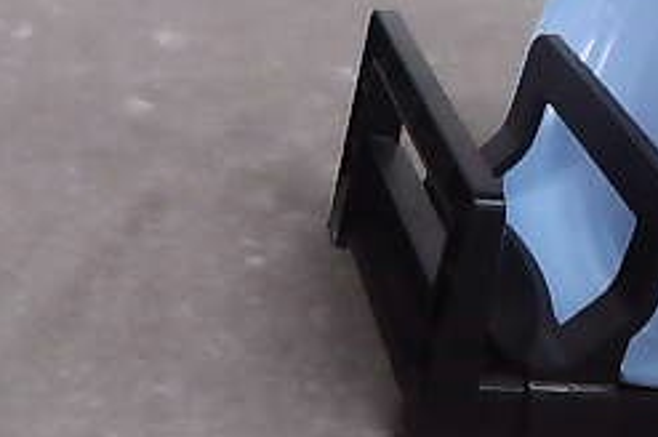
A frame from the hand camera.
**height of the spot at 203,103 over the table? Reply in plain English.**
It's 0.0 cm up.

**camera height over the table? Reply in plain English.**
The camera is at 20.8 cm.

